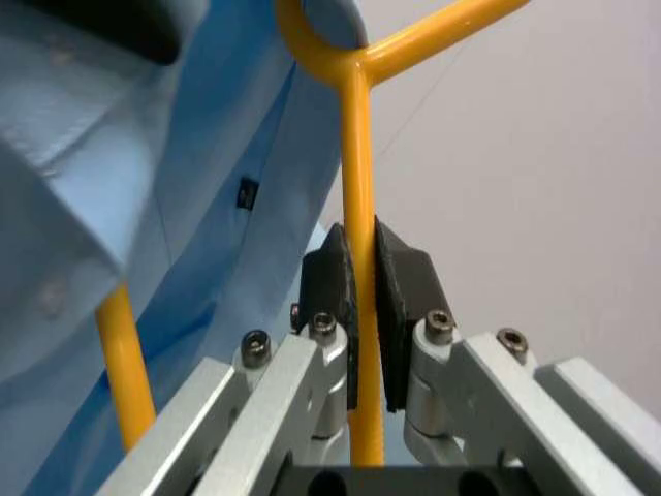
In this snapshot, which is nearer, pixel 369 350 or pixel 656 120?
pixel 369 350

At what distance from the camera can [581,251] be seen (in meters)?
0.559

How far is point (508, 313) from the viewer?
1.950ft

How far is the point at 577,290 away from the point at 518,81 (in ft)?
0.936

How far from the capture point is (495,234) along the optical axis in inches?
23.44

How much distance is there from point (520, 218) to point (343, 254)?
0.579m

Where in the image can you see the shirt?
[124, 145]

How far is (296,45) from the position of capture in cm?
13.2

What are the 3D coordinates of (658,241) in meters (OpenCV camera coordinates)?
(0.529, -0.010, 0.529)

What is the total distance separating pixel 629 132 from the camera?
0.533 metres

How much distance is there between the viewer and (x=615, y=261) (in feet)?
1.793

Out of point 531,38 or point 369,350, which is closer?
point 369,350

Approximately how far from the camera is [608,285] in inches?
21.66

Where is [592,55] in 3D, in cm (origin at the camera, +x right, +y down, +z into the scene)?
(43.3, -23.7, 54.0)

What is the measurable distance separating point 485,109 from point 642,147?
24.0cm

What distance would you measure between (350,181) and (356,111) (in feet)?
0.062

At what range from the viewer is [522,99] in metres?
0.569

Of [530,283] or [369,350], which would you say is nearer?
[369,350]
